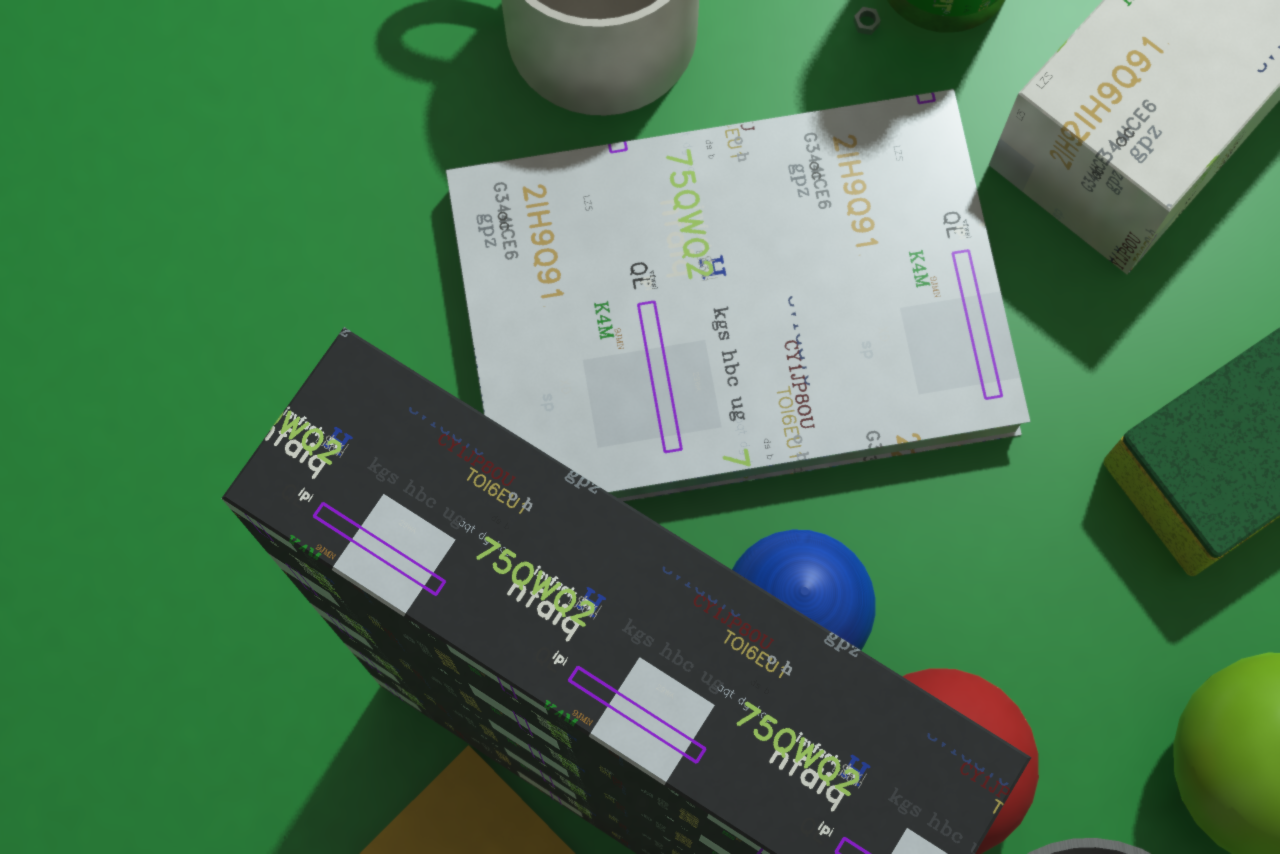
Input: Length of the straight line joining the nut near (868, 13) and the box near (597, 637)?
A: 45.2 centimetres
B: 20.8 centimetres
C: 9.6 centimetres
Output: A
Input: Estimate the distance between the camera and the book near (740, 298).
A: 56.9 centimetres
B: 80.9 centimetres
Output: B
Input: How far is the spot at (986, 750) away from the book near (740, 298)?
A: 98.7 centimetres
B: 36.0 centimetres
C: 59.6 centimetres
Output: B
